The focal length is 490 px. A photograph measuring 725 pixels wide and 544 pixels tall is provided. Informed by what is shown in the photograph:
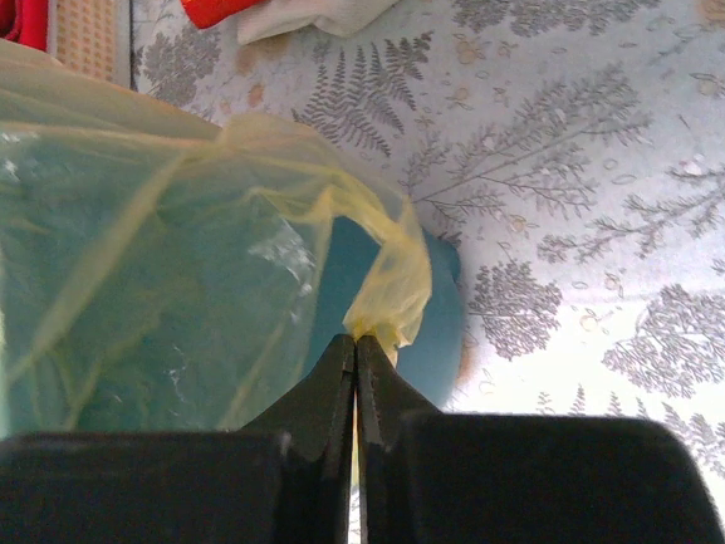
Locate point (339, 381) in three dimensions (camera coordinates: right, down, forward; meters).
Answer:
(-0.005, 0.023, 0.102)

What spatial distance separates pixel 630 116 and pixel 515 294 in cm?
11.9

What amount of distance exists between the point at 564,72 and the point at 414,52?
0.110m

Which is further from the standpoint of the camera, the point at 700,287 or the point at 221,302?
the point at 700,287

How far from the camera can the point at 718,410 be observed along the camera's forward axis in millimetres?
250

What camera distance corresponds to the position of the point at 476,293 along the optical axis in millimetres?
327

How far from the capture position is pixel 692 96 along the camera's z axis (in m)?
0.252

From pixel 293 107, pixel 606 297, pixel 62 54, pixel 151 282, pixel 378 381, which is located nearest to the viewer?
pixel 378 381

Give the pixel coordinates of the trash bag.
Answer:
(390, 268)

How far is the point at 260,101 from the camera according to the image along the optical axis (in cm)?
44.8

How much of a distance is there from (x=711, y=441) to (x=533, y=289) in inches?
4.74

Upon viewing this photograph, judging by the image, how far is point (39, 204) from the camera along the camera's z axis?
0.370ft

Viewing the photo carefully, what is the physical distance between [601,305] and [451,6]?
8.60 inches

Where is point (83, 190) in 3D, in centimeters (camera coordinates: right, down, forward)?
(-7.0, -2.1, 12.1)

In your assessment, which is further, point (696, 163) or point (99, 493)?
point (696, 163)

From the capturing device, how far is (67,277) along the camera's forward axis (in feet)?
0.371

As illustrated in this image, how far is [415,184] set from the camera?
0.353m

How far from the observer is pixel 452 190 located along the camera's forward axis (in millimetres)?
335
